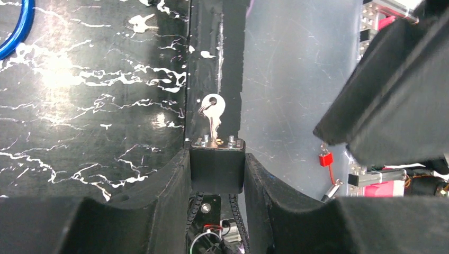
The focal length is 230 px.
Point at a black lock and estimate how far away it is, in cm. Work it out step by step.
Pixel: (217, 156)
Opposite edges: (216, 193), (217, 139)
Apparent span = √((217 − 216)² + (193 − 139)²) = 54 px
Real span ≈ 3.3 cm
Distance from the camera = focal length × real span / apparent span = 230 × 3.3 / 54 = 14.1 cm
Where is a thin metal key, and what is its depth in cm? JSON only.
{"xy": [212, 103], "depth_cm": 13.8}
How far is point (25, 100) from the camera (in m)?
0.32
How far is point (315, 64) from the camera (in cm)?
57.6
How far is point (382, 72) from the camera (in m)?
0.12
